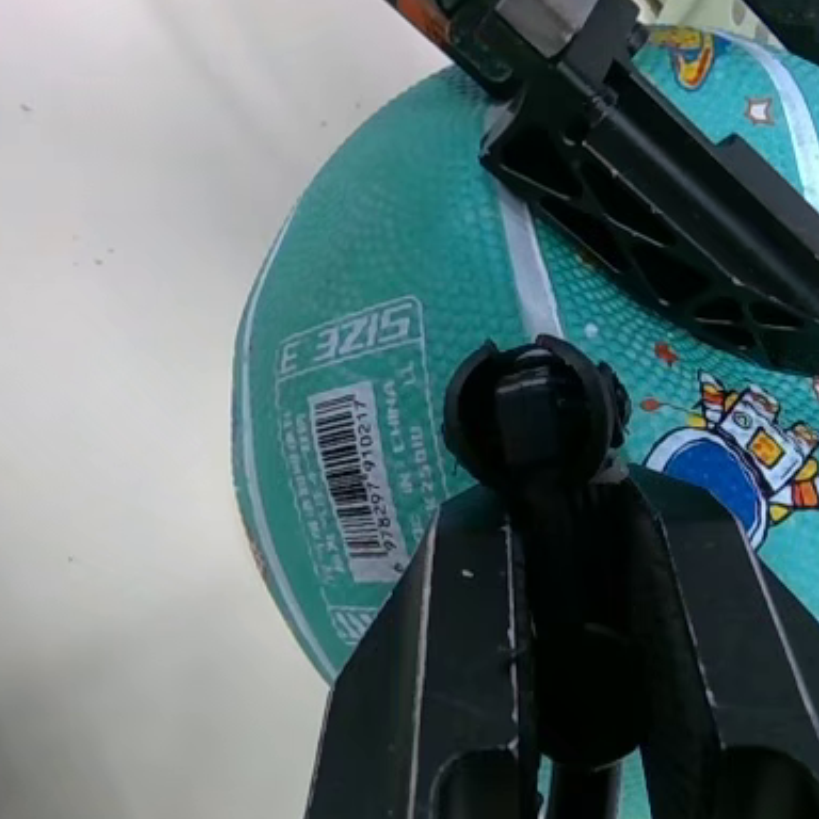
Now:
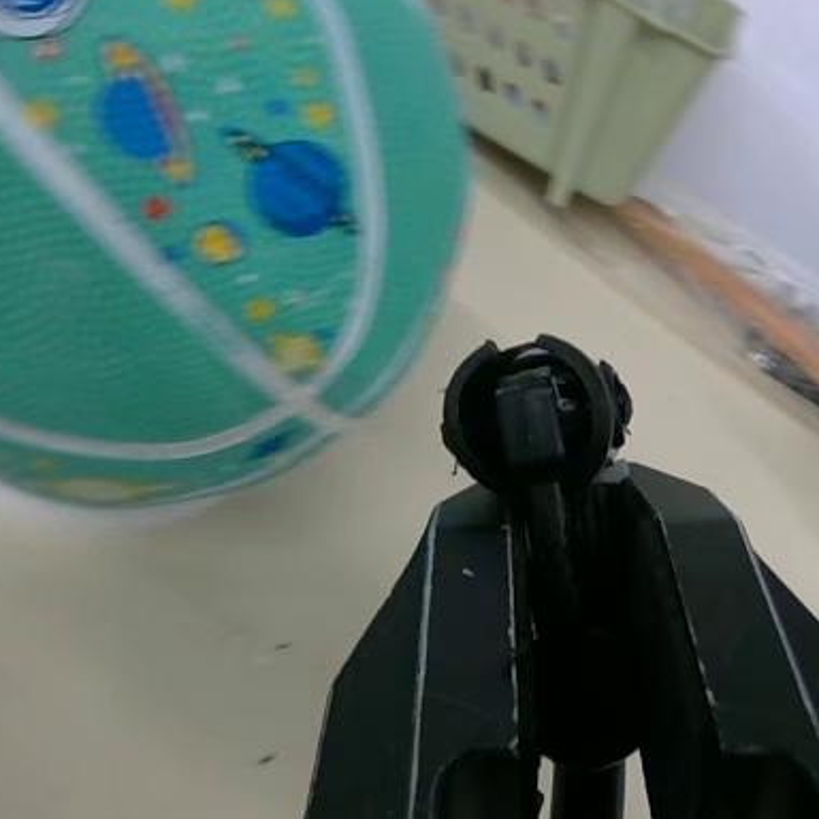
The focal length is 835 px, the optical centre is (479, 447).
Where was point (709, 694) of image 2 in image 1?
on the gripper
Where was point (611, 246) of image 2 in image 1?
out of view
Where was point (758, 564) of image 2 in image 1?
on the gripper
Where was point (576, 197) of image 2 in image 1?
out of view
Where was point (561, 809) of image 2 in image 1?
on the gripper
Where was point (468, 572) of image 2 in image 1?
on the gripper
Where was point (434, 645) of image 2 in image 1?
on the gripper
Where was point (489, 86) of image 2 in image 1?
out of view
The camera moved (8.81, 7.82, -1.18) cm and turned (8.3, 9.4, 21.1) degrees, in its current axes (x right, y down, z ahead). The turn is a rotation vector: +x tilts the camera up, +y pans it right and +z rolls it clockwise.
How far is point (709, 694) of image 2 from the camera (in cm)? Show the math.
Same point in image 1: it moves with the camera, so can't triangulate
Estimated depth ≈ 6.2 cm
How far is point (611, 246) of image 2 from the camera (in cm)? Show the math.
Same point in image 1: out of view, so can't triangulate
Estimated depth ≈ 50.8 cm
